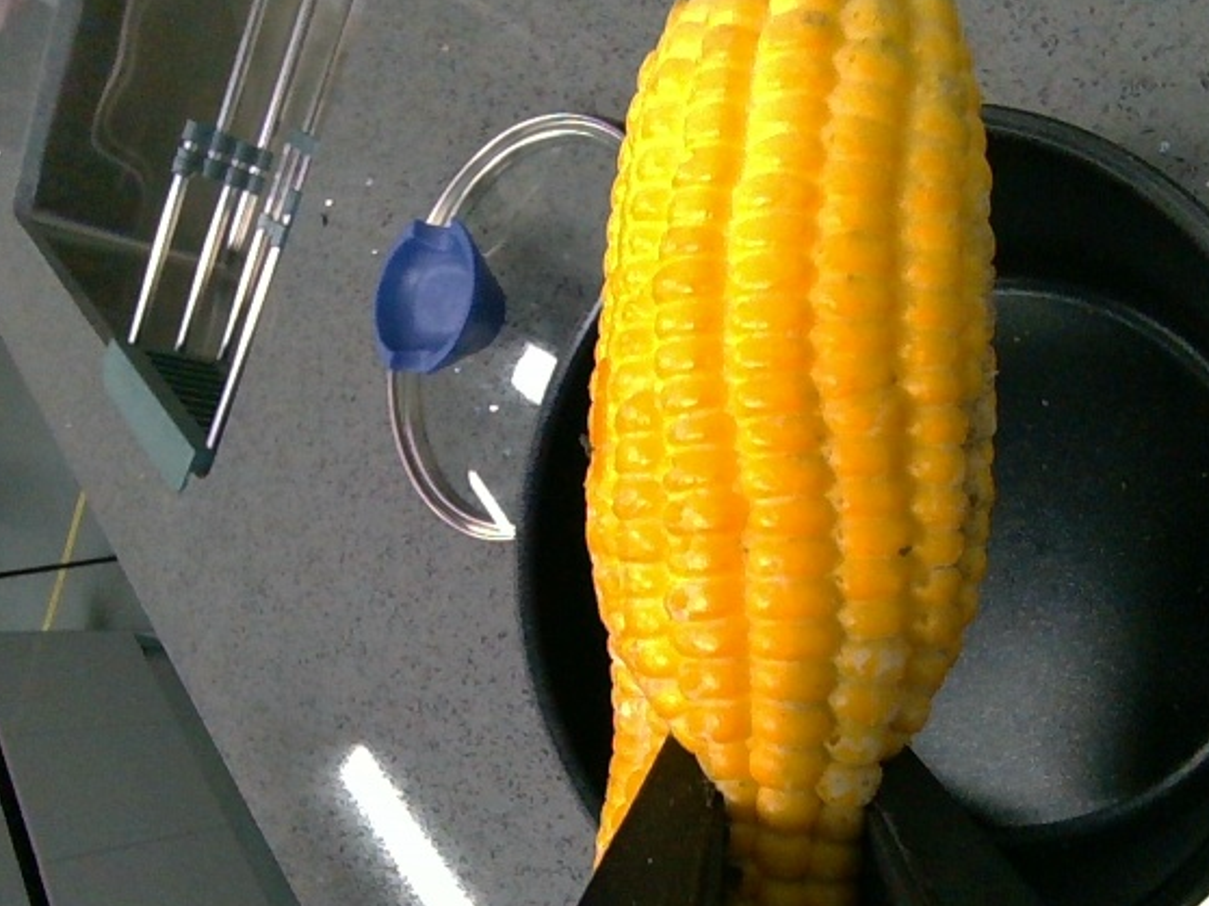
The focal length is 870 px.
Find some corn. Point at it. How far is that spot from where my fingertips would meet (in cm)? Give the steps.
Where the fingertips would meet: at (749, 716), depth ≈ 10.0 cm
Corn: at (794, 382), depth ≈ 7.9 cm
Ahead = object depth − fingertip depth = 7.9 − 10.0 = -2.1 cm
Right of the fingertips ≈ 0.2 cm
Down from the fingertips ≈ -3.5 cm
Distance = √(ahead² + right² + down²) = √((-2.1)² + 0.2² + (-3.5)²) = 4.1 cm
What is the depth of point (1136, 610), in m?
0.208
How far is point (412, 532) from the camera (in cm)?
40.3
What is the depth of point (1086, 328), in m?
0.219
